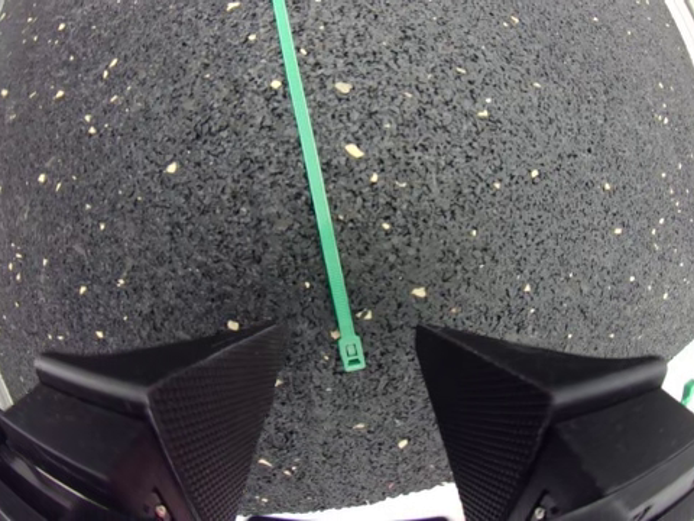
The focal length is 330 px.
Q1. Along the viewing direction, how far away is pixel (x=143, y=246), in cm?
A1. Somewhere near 11.6cm.

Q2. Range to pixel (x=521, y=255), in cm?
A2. The depth is 12.6cm.

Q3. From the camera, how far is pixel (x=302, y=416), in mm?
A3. About 128mm.

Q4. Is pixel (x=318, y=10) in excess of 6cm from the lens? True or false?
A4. true

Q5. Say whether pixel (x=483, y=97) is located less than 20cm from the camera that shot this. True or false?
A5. true

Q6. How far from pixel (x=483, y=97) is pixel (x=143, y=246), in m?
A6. It comes to 0.154m.

